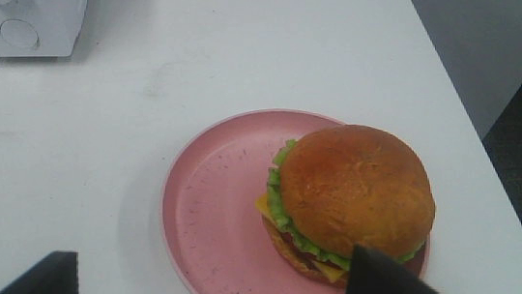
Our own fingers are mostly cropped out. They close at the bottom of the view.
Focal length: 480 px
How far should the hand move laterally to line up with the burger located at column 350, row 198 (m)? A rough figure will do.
right by 0.09 meters
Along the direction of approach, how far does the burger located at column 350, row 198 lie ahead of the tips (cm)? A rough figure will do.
18 centimeters
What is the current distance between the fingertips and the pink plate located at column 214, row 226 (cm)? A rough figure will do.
28 centimeters
